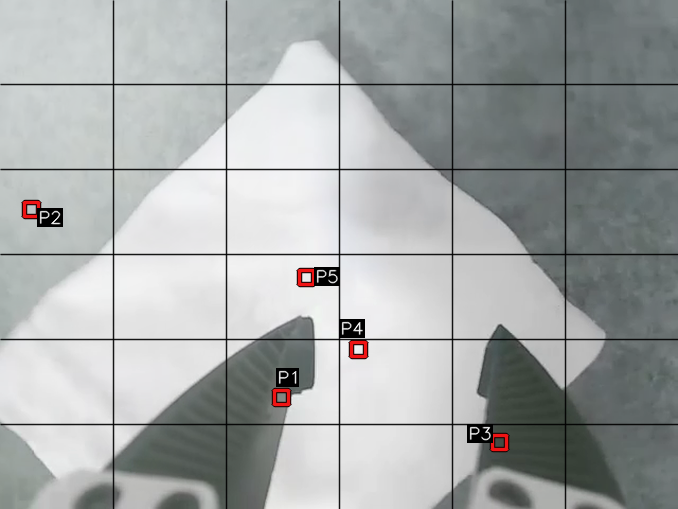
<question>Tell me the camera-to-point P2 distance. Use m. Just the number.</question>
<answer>0.189</answer>
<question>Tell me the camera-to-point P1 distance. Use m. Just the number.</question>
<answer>0.110</answer>
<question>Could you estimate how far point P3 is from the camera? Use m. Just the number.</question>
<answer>0.086</answer>
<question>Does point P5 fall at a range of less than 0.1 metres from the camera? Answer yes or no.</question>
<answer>no</answer>
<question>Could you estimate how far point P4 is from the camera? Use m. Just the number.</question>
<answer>0.185</answer>
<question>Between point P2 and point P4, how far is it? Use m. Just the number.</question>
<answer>0.141</answer>
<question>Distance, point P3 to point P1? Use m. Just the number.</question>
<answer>0.049</answer>
